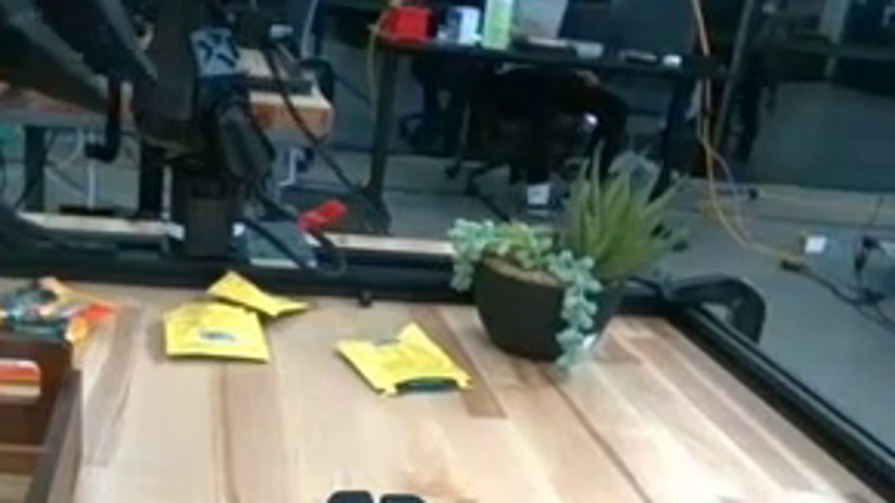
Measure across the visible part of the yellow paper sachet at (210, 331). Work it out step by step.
Physical span ≈ 6.2 cm
Endpoints: (165, 331), (260, 331)
Apparent span = 260 - 165 = 95 px
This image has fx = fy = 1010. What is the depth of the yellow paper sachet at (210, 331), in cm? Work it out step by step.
Distance from the camera = focal length * physical span / apparent span = 1010 * 6.2 / 95 = 65.9 cm
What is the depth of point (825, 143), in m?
4.583
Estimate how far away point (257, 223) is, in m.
0.783
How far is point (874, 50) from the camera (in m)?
4.392
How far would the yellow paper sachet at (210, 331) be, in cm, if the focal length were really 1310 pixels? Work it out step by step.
Distance from the camera = focal length * physical span / apparent span = 1310 * 6.2 / 95 = 85.5 cm
